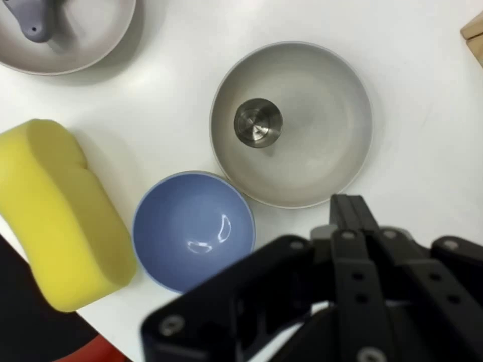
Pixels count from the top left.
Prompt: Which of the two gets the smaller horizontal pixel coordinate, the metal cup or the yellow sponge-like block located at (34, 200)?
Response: The yellow sponge-like block.

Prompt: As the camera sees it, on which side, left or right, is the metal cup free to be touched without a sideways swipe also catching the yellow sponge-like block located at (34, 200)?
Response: Right.

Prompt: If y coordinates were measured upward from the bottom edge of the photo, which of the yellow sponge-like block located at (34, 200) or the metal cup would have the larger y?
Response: The metal cup.

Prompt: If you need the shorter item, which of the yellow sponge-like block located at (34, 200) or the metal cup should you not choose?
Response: The yellow sponge-like block.

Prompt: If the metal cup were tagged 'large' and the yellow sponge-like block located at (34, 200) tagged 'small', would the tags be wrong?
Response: Yes.

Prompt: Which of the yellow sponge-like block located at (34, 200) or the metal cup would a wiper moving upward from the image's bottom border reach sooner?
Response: The yellow sponge-like block.

